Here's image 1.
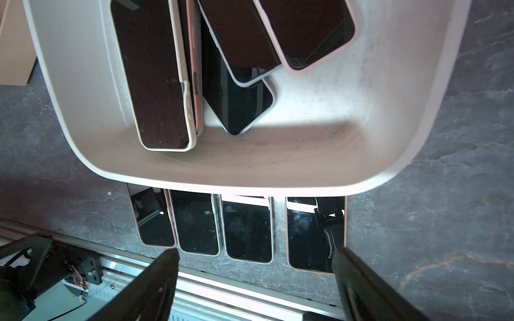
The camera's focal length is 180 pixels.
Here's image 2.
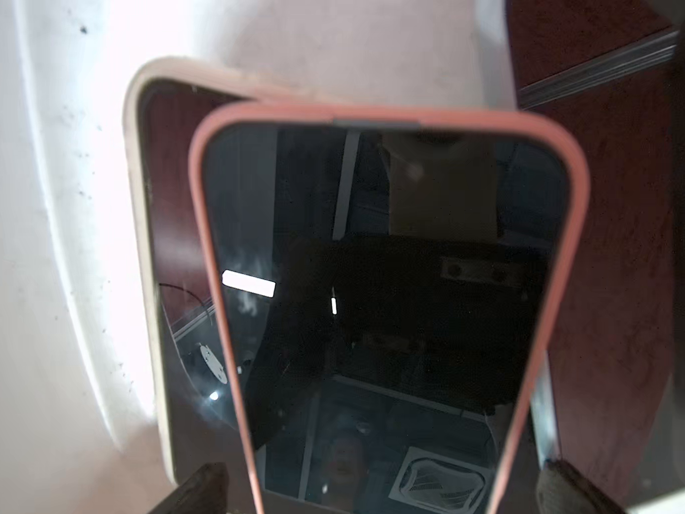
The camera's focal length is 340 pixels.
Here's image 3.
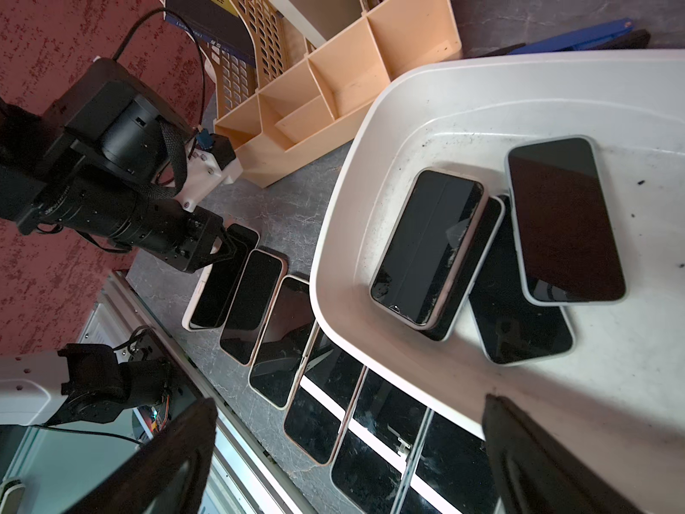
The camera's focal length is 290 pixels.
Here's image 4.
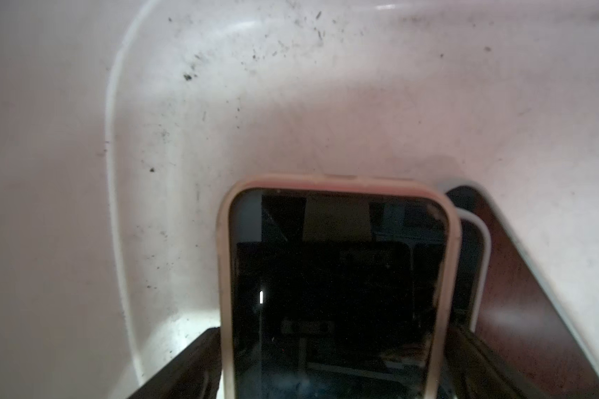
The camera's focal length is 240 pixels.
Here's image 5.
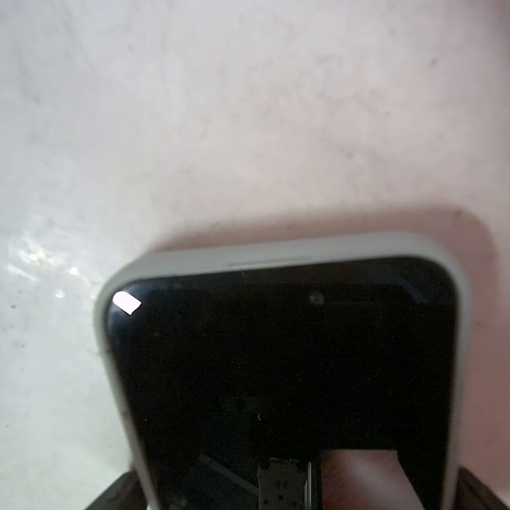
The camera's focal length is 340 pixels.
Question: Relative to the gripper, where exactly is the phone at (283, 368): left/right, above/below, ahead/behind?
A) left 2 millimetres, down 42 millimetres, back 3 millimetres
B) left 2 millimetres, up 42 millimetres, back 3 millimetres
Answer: B)

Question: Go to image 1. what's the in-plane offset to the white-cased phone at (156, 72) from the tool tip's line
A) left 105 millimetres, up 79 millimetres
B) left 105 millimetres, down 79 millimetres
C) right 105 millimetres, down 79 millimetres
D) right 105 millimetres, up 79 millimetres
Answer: A)

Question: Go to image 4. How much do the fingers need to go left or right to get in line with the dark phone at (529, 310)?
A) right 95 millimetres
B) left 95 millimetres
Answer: A)

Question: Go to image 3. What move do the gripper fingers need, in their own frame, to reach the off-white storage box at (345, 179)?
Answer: left 3 millimetres, up 16 millimetres, forward 249 millimetres

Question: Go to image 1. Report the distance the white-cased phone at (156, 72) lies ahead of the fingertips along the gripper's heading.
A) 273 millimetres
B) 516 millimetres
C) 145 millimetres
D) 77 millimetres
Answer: C)

